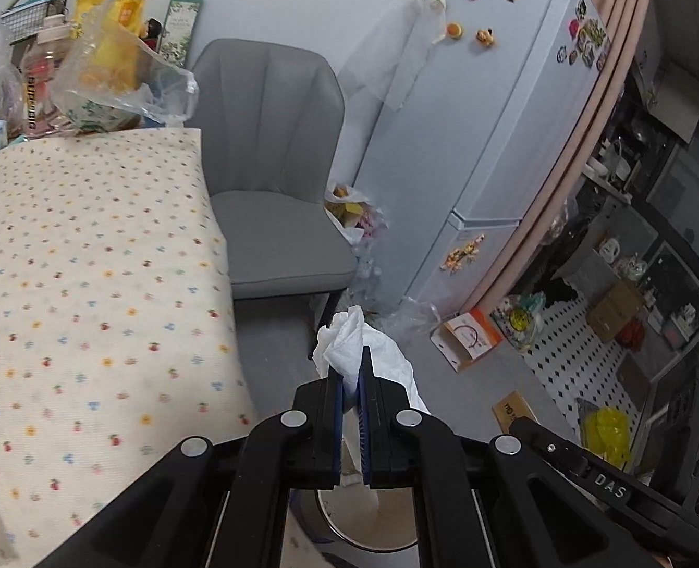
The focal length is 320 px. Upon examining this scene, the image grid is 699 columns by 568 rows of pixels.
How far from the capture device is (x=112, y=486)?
11.6cm

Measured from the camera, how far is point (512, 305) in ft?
5.064

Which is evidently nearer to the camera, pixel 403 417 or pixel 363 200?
pixel 403 417

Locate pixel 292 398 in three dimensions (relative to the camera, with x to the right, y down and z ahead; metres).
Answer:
(-0.182, 0.367, 0.967)

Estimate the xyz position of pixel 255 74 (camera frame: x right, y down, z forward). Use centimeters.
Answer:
(-26.9, -59.8, 74.7)

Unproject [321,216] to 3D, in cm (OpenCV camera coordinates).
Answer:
(-8.4, -20.2, 94.7)

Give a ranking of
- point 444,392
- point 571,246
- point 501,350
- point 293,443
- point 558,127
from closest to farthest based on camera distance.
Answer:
point 293,443, point 558,127, point 444,392, point 501,350, point 571,246

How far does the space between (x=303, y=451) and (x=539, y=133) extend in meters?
1.051

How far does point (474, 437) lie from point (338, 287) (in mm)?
794

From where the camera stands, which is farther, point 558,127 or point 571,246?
point 571,246

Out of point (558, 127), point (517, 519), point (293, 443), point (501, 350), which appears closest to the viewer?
point (517, 519)

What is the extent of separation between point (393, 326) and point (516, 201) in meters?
0.618

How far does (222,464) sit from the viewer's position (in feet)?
0.203

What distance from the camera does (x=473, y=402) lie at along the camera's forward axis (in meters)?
1.172

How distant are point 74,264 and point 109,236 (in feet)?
0.163

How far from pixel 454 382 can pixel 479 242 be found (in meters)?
0.572

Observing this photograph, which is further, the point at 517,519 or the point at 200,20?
the point at 200,20

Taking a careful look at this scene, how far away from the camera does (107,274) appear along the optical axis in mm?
215

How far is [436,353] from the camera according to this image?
129.9cm

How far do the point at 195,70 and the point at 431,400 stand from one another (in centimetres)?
131.8

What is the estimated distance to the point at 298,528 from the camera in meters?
0.158

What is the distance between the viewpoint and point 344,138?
1149 mm

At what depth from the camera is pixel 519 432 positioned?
183mm
